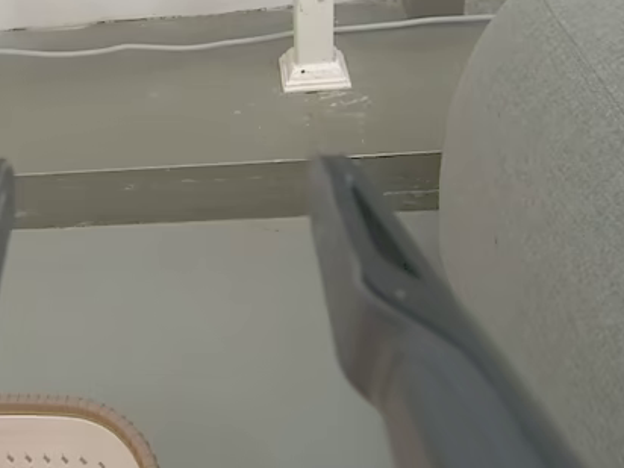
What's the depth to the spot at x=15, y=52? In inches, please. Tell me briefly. The spot at x=15, y=52 has a depth from the camera of 34 inches.
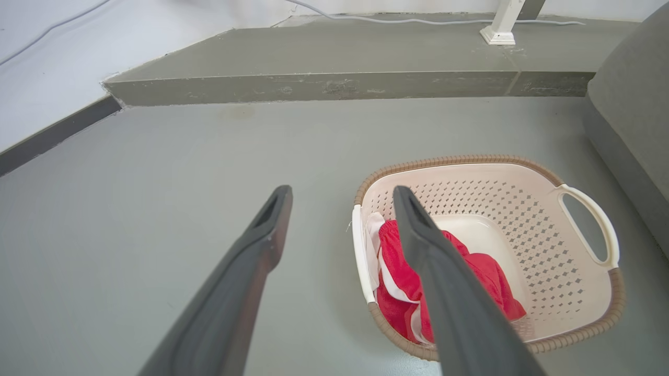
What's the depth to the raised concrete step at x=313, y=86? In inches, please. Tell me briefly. The raised concrete step at x=313, y=86 has a depth from the camera of 25 inches.
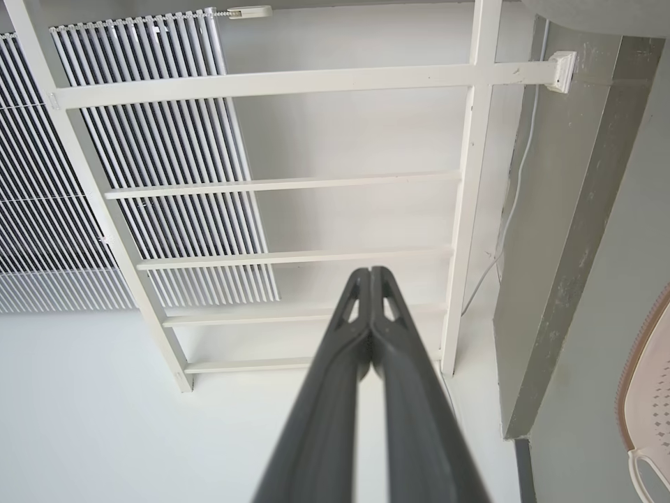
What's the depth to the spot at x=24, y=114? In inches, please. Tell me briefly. The spot at x=24, y=114 has a depth from the camera of 37 inches.
